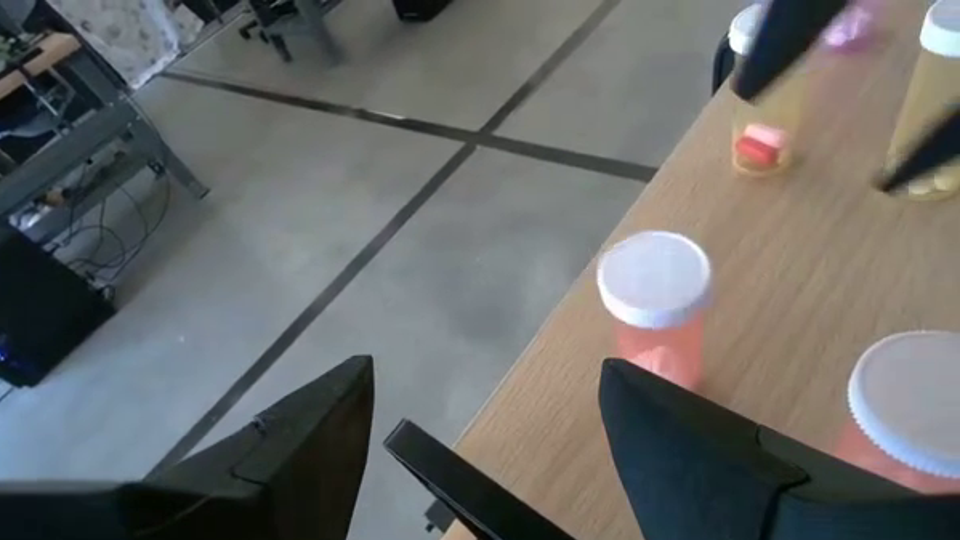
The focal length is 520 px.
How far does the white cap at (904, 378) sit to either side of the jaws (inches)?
Right 2.9 inches

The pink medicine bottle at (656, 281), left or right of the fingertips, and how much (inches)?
Right 1.8 inches

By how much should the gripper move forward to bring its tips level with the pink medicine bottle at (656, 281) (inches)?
1.4 inches

